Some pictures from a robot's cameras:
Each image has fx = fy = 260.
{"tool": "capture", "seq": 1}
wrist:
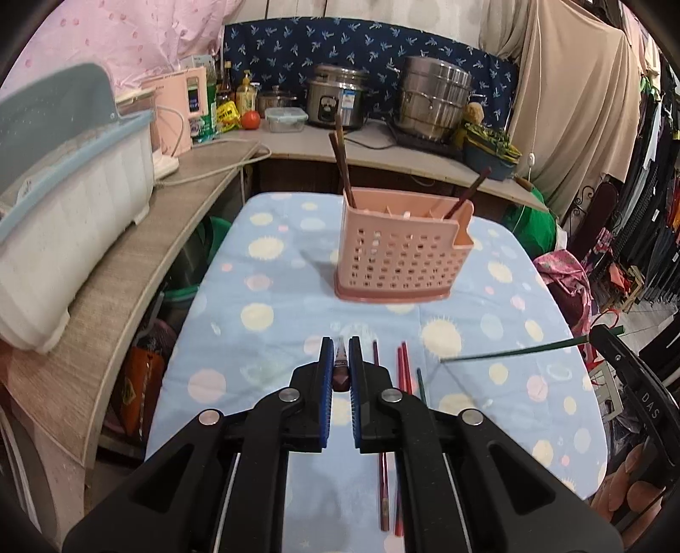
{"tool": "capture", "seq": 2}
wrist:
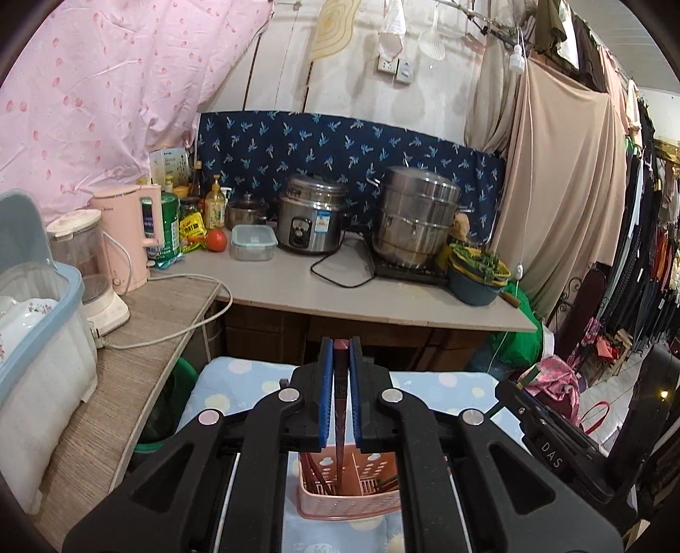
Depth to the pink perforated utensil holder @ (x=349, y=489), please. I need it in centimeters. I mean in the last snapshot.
about 24.8 centimeters

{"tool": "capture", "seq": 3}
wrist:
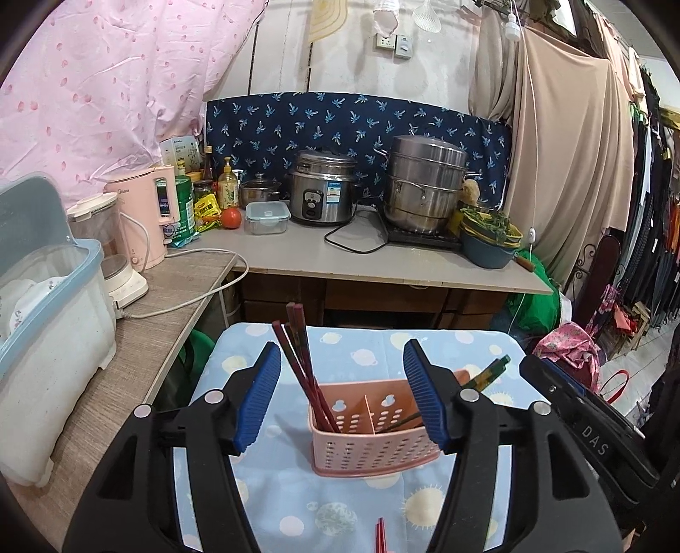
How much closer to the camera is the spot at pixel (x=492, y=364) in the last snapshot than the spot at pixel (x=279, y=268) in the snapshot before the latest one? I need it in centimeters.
62.0 centimeters

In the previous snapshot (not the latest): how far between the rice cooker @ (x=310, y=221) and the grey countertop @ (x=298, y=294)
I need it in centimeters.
about 27.9 centimeters

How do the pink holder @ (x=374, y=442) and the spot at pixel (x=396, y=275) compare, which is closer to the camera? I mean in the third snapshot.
the pink holder @ (x=374, y=442)

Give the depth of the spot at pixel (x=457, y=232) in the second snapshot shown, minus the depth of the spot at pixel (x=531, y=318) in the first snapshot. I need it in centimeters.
56.6 centimeters

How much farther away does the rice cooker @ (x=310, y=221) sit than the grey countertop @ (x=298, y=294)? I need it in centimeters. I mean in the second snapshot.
about 15.8 centimeters

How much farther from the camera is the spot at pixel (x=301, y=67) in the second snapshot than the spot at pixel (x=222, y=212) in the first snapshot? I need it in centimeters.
14.7 centimeters

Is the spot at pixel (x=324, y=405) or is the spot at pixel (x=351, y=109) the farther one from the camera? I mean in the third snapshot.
the spot at pixel (x=351, y=109)

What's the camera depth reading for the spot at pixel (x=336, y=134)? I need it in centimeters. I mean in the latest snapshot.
about 101.5 centimeters

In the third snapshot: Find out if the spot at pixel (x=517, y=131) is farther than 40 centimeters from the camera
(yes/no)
yes

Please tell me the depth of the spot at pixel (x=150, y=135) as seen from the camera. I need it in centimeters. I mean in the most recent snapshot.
about 64.2 centimeters

